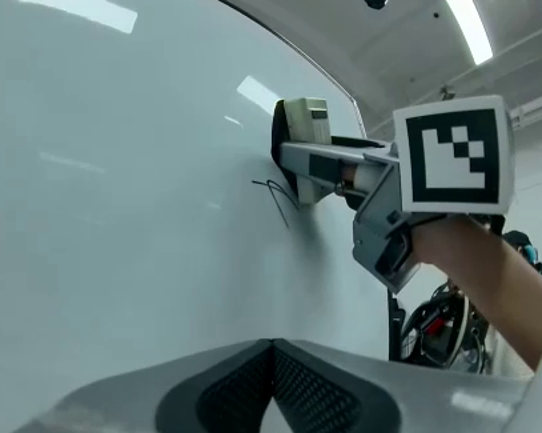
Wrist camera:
Measured from the camera, the closer of the spot at column 416, row 75 and the spot at column 364, row 227 is the spot at column 364, row 227.
Measured from the camera, the closer of the spot at column 91, row 148 and the spot at column 231, row 104 is the spot at column 91, row 148.
Measured from the camera, the closer of the spot at column 211, row 113 and the spot at column 240, row 297 is the spot at column 240, row 297.
The actual distance between the spot at column 91, row 148 and the spot at column 231, row 104 is close to 7.6 inches.
Seen from the camera, the spot at column 437, row 232 lies at a depth of 5.4 inches.
